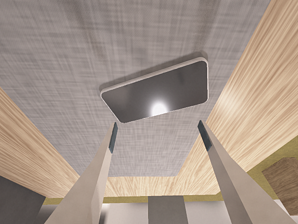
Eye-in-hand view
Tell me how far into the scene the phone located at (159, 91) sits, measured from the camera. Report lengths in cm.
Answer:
18.3 centimeters
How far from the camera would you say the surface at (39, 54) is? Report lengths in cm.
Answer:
15.2 centimeters
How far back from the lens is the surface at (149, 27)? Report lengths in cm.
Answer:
13.5 centimeters
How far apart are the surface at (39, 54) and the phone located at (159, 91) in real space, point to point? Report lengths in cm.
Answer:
15.7 centimeters
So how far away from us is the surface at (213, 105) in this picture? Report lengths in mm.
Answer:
215 millimeters
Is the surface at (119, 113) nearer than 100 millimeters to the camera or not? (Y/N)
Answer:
N
